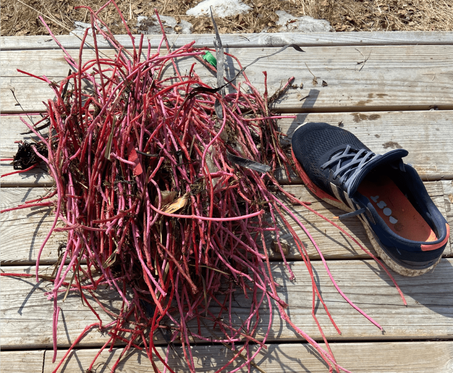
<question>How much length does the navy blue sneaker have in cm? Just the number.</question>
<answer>28.7</answer>
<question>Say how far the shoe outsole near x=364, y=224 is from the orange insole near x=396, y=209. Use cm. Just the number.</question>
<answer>5.3</answer>
